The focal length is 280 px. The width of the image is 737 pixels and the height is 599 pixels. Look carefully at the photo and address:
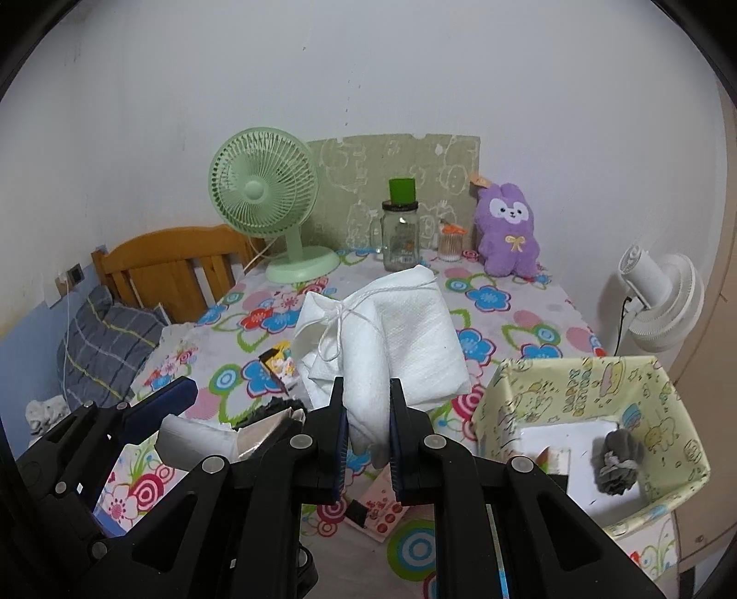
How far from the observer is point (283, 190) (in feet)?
1.424

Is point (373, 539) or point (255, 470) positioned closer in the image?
point (255, 470)

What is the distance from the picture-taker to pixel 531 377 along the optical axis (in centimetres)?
20.2

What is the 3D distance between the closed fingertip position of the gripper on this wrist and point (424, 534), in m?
0.157

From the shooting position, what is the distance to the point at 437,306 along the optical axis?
13.1cm

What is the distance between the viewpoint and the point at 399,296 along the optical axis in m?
0.124

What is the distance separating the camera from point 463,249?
2.160ft

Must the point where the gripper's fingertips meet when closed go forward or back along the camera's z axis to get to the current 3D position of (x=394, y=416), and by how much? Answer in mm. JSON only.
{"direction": "back", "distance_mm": 39}

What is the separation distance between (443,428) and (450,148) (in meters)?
0.568

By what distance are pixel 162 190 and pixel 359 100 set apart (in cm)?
65.5

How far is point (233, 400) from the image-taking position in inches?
12.49

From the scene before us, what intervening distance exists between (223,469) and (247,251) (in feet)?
2.420

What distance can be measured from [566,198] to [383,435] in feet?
2.415

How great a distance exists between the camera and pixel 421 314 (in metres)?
0.128

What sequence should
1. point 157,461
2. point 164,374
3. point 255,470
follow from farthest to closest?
point 164,374
point 157,461
point 255,470

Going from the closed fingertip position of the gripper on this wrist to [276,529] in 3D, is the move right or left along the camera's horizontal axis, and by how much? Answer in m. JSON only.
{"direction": "left", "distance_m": 0.020}

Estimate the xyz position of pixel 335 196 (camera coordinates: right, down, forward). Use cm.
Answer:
(-7.5, -28.9, 64.0)

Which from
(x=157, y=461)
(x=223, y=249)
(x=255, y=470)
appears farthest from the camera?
(x=223, y=249)

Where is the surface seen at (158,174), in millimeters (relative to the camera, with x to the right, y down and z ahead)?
(-657, -445, 634)

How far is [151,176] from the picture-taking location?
2.090ft

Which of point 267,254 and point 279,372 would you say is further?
point 267,254

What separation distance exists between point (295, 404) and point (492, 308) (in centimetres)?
33.9

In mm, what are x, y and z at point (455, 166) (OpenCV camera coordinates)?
(201, -337, 556)

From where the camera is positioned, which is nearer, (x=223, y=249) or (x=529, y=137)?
(x=529, y=137)

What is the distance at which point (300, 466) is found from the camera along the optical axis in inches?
2.75

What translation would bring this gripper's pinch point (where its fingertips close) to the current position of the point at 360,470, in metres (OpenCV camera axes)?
(-0.006, 0.108, 0.107)

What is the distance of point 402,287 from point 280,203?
0.403m
